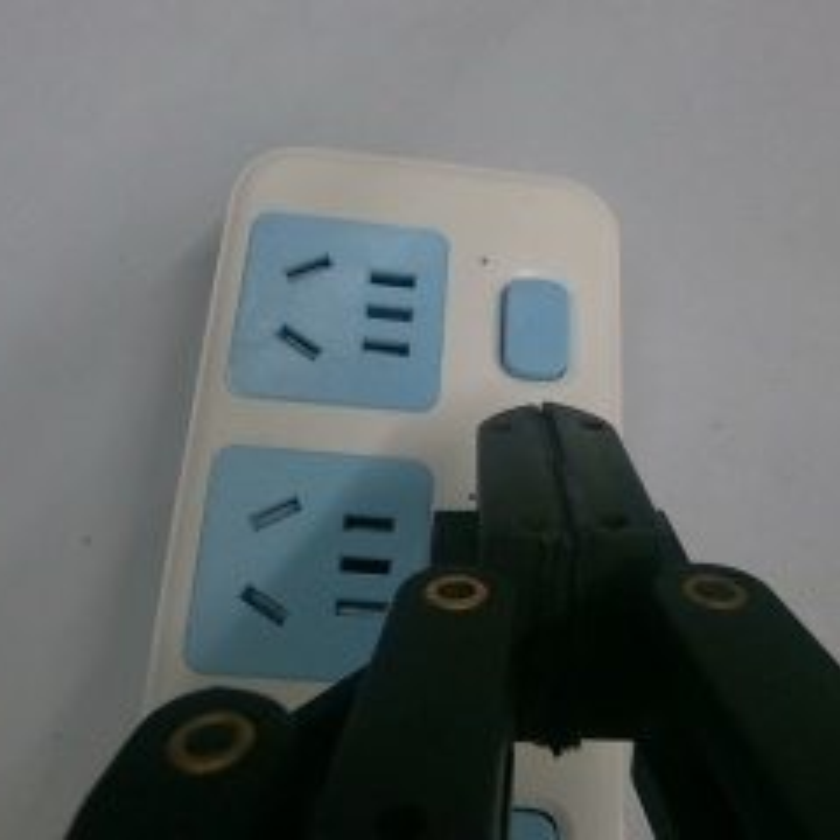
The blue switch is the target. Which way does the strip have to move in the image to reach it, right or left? right
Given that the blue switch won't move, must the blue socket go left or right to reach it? right
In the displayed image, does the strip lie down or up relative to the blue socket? up
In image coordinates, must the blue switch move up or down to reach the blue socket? down
